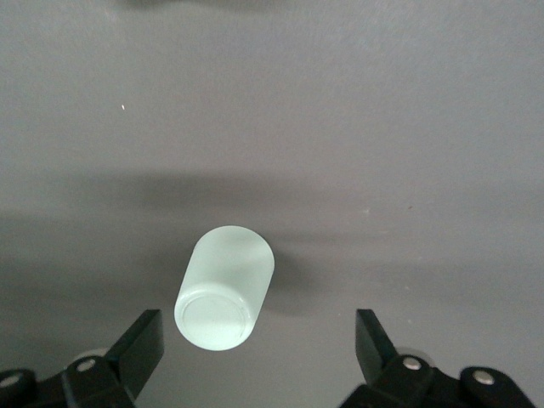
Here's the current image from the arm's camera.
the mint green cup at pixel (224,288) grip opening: 5.9 centimeters
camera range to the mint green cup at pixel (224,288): 20.4 centimeters
